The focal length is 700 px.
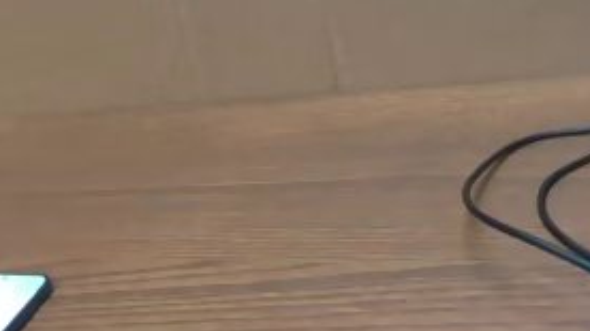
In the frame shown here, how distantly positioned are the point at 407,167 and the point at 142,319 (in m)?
0.219

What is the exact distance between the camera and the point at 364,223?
462mm

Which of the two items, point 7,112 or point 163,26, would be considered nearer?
point 163,26

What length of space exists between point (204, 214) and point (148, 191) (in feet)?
0.237

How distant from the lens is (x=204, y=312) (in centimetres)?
41.3

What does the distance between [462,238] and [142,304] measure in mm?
200

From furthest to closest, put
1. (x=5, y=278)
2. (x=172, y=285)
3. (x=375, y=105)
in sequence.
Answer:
(x=375, y=105)
(x=5, y=278)
(x=172, y=285)

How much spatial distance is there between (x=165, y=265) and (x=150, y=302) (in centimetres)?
3.7

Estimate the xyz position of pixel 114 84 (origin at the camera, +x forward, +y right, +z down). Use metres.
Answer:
(0.723, -0.192, -0.086)

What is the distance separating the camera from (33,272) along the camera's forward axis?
1.595 feet

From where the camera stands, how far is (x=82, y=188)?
1.927 ft

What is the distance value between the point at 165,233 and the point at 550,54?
35.2cm

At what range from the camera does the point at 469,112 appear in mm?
573

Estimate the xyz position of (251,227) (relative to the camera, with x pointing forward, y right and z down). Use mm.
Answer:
(483, -31, 42)

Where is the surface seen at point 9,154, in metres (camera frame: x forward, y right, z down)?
(0.689, -0.289, -0.011)

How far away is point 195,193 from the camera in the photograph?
21.33 inches

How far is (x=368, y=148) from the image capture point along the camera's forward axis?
55.1 centimetres

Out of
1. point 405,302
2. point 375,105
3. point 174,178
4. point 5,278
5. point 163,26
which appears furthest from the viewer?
point 163,26

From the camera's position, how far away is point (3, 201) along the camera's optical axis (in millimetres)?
596

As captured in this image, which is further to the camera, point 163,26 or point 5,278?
point 163,26

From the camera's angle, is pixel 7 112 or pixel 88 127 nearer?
pixel 88 127

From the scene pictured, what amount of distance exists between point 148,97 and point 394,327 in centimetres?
43.3

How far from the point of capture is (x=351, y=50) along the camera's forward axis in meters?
0.636
